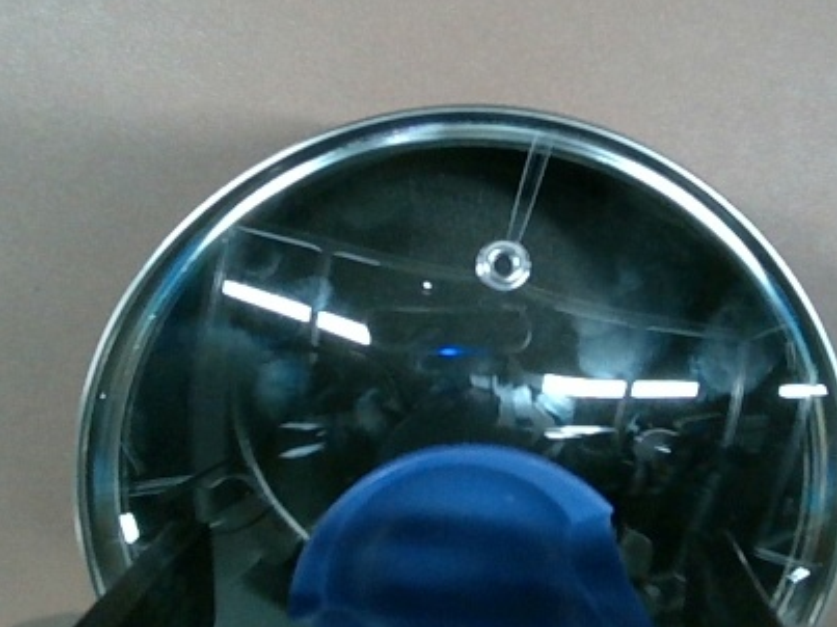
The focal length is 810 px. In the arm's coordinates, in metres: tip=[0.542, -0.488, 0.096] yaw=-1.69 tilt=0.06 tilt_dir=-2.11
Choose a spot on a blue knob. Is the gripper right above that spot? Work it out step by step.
Blue knob: at (464, 605)
Spot straight below the gripper: (450, 574)
Gap right in the picture ≈ 0.003 m
Gap up in the picture ≈ 0.009 m (measured parallel to the ground, though from here the point appears below the landing spot)
Picture right, in the arm's axes = (cos(yaw), sin(yaw)) = (cos(-1.69), sin(-1.69)) = (-0.119, -0.993)
Picture up, in the arm's axes = (-sin(yaw), cos(yaw)) = (0.993, -0.119)
Move = gap right × picture right + gap up × picture up = 0.003 × (-0.119, -0.993) + 0.009 × (0.993, -0.119) = (0.009, -0.004) m
Target = tip + move = (0.542, -0.488) + (0.009, -0.004) = (0.551, -0.492) m
Distance to move = √(0.009² + (-0.004)²) = 0.010 m
Lined up (within 0.02 m)? 0.010 < 0.02, so yes
